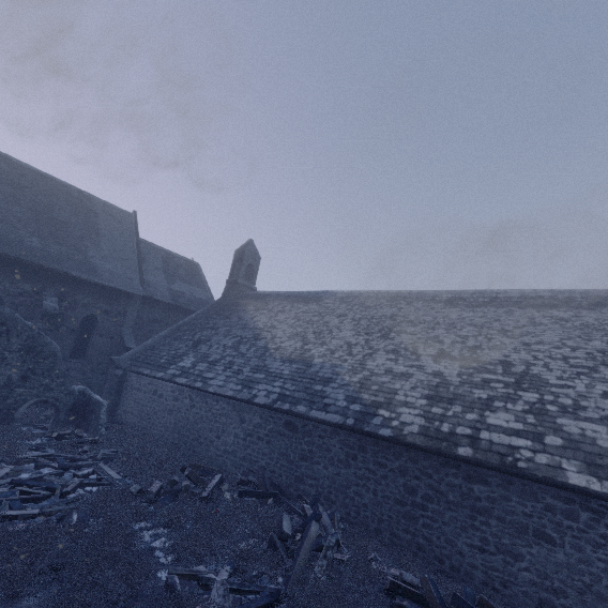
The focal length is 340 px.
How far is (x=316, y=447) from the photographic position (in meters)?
10.8

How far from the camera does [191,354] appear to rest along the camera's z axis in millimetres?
17626

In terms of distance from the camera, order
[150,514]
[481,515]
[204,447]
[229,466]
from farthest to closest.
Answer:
[204,447] → [229,466] → [150,514] → [481,515]

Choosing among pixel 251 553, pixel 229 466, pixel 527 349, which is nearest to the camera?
pixel 251 553

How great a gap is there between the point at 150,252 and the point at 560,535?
26275 mm

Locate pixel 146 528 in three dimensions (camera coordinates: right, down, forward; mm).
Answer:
(-3377, 4809, 7506)

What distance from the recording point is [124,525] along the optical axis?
7.72m

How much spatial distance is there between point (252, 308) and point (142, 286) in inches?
289

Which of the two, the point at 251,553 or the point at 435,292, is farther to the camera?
the point at 435,292

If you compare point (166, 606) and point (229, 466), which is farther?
point (229, 466)

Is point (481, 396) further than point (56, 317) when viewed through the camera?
No

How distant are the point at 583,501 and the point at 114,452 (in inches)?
555

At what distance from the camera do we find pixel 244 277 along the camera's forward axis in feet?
80.5

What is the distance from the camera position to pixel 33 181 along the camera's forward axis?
20146 millimetres

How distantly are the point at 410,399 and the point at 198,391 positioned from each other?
29.4 ft

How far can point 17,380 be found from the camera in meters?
13.4

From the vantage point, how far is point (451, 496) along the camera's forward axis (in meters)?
8.29

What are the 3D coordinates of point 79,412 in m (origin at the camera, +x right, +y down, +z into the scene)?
(-9.52, 4.62, 14.83)

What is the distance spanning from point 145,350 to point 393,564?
55.3 ft

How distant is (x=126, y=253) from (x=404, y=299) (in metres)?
17.8

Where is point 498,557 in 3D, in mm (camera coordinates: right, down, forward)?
(4219, 5490, 7477)

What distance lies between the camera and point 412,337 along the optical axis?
13.4 meters

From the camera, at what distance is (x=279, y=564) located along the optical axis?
697cm
